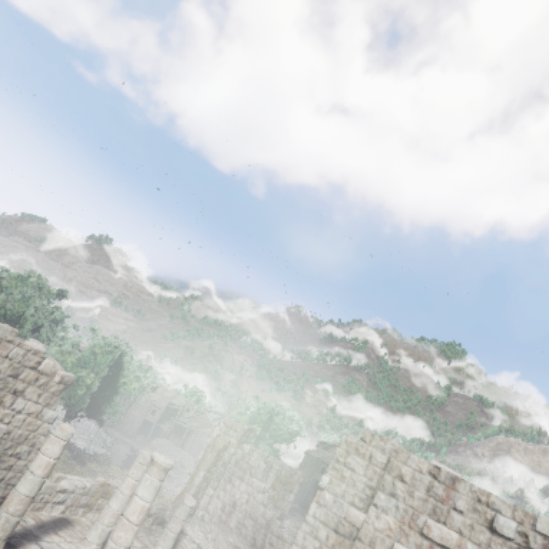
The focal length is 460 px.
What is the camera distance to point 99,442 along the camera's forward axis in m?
70.1

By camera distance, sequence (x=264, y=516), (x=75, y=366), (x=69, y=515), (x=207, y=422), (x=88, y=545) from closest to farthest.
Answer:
(x=88, y=545) → (x=69, y=515) → (x=264, y=516) → (x=75, y=366) → (x=207, y=422)

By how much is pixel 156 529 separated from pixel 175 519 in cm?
267

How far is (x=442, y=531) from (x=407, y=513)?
85 cm

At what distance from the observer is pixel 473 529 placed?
999cm

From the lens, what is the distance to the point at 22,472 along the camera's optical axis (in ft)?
48.7

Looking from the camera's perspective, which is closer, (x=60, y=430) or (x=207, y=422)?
(x=60, y=430)

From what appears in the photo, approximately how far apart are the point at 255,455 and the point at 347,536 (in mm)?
13358

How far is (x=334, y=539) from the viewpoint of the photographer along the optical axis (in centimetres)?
1072

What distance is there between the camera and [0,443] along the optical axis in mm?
14063

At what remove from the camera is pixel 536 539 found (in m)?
9.45

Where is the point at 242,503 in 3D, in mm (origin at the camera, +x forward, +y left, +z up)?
(22116, 1443, -11290)

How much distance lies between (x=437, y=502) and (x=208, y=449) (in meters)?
15.0

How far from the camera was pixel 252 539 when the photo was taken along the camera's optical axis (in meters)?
21.1

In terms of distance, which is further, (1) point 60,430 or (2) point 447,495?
(1) point 60,430

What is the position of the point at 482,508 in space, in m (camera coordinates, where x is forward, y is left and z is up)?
(10.13, -4.83, -5.45)

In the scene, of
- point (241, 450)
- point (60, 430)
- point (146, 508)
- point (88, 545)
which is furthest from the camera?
point (241, 450)

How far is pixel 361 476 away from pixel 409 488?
1174 millimetres

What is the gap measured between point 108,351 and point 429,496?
92.9 ft

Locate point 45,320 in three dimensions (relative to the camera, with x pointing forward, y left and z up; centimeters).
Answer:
(3601, 1726, -371)

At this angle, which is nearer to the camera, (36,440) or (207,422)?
(36,440)

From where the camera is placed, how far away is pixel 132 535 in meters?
10.3

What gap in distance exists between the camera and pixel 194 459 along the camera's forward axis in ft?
226
